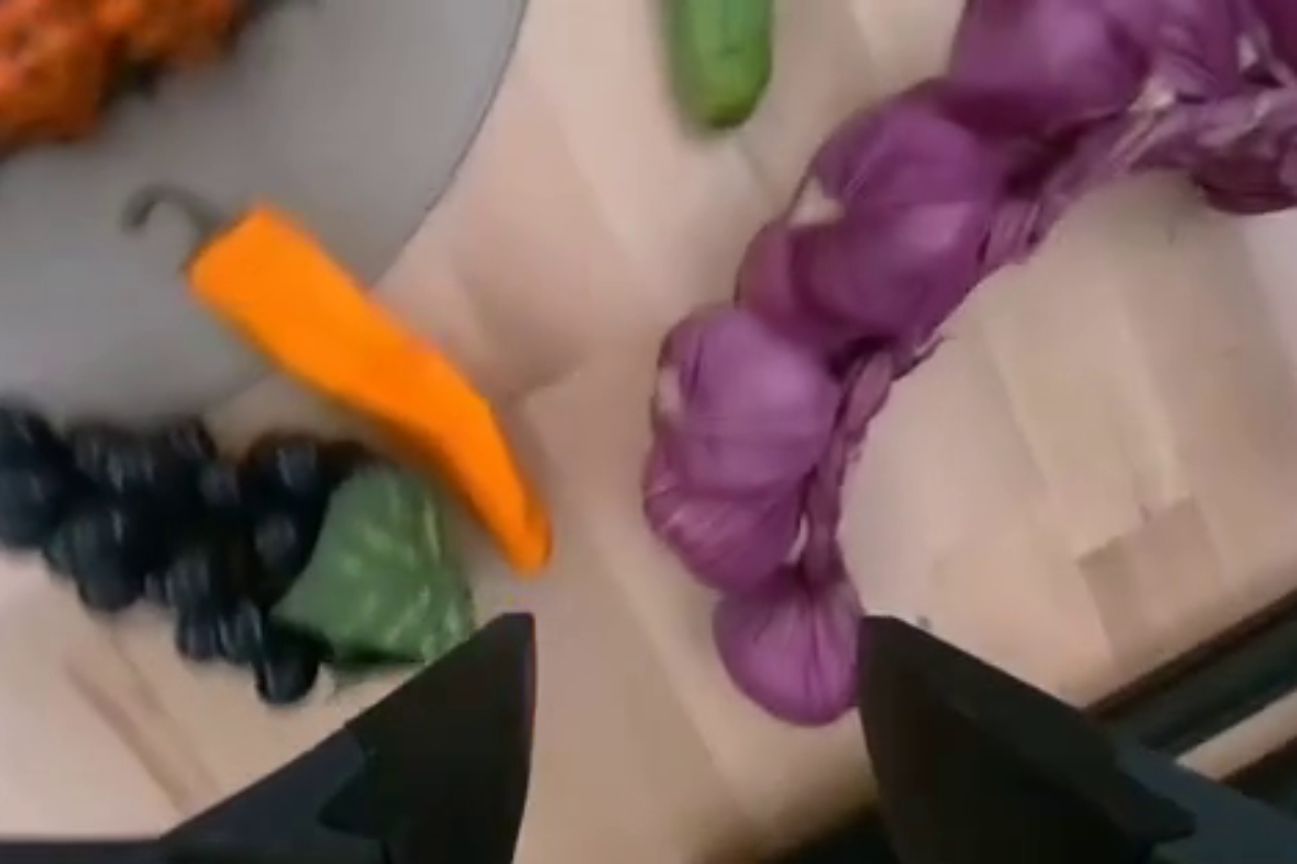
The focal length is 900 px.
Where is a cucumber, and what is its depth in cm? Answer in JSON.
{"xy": [738, 70], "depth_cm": 23.7}
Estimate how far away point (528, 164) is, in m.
0.260
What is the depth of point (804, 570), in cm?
24.2
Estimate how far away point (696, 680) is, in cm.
29.7
